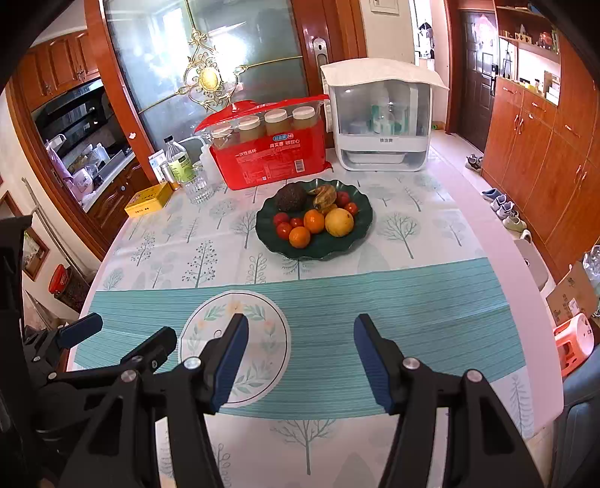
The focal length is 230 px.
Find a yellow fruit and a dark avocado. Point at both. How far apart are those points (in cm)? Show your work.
Yellow fruit: at (338, 221), depth ≈ 40.9 cm
Dark avocado: at (290, 199), depth ≈ 47.3 cm
Difference across the image ≈ 10.6 cm
Depth difference = 47.3 − 40.9 = 6.4 cm
Distance = √(difference across the image² + depth difference²) = √(10.6² + 6.4²) = 12.4 cm
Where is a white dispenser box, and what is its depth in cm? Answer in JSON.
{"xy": [382, 100], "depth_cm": 42.8}
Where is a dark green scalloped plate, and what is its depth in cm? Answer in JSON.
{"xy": [323, 244], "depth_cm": 43.1}
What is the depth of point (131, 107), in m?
0.514
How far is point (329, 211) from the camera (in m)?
0.432
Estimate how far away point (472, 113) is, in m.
1.836
